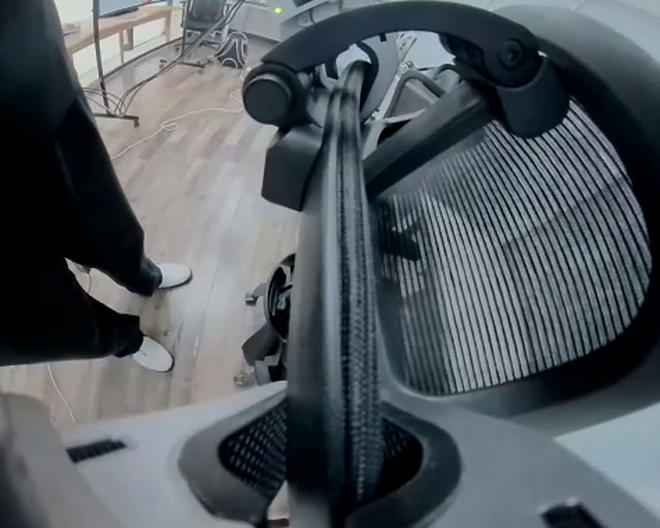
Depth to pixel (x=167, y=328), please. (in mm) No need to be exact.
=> 788 mm from the camera.
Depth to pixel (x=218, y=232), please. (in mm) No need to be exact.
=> 1089 mm from the camera.
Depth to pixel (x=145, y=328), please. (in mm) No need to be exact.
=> 741 mm from the camera.
